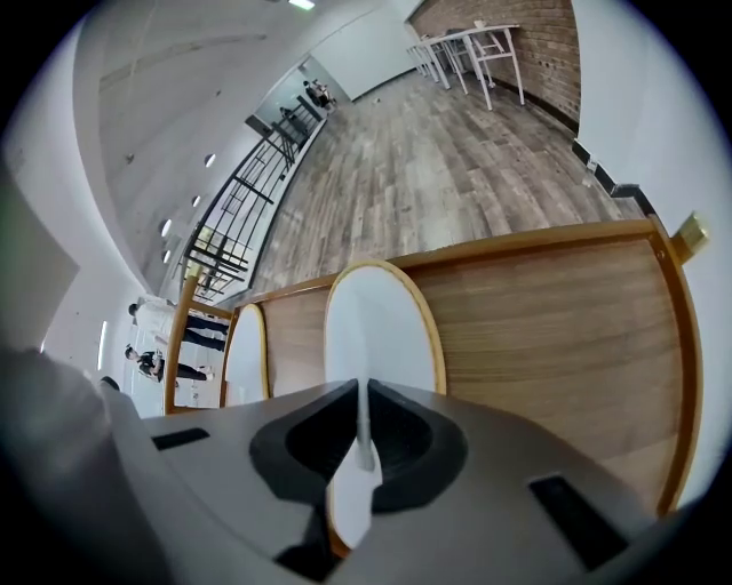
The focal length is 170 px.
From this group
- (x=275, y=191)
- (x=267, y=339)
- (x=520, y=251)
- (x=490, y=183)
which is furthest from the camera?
(x=275, y=191)

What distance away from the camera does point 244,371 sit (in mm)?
248

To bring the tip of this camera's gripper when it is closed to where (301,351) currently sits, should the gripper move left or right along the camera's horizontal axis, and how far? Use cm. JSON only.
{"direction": "left", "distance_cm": 7.0}

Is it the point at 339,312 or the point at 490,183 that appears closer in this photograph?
the point at 339,312

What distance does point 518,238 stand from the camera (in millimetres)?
93

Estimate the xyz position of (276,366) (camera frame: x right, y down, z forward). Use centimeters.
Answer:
(-12.5, 9.7, 22.1)

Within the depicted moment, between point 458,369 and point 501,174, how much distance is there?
1228mm

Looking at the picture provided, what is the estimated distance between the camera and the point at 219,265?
199.4cm

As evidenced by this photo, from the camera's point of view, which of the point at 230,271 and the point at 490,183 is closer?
the point at 490,183

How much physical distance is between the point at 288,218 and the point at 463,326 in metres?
2.63

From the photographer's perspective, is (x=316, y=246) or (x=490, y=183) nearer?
(x=490, y=183)

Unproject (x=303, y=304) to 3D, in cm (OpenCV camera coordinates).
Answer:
(-8.0, 0.9, 22.1)

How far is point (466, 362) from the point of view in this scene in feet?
0.34

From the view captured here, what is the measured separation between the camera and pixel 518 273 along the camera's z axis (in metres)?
0.10

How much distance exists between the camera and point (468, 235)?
0.77m

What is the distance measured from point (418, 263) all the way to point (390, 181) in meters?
1.43

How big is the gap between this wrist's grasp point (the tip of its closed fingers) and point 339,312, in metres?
0.06

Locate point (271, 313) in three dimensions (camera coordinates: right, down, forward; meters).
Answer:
(-0.152, 0.026, 0.264)

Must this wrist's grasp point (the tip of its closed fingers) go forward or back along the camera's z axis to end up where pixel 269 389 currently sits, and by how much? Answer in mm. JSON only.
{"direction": "forward", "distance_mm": 110}

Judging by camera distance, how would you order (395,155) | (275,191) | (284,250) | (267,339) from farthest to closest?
1. (275,191)
2. (284,250)
3. (395,155)
4. (267,339)

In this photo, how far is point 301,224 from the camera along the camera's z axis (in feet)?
6.15

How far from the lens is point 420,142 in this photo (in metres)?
1.20

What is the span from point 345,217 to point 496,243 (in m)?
1.47

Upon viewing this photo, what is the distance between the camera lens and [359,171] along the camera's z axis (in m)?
1.55

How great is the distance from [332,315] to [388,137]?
7.491ft

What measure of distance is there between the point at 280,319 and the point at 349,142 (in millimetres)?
2997

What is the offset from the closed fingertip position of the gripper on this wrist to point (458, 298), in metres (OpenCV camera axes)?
(0.075, -0.052, 0.011)
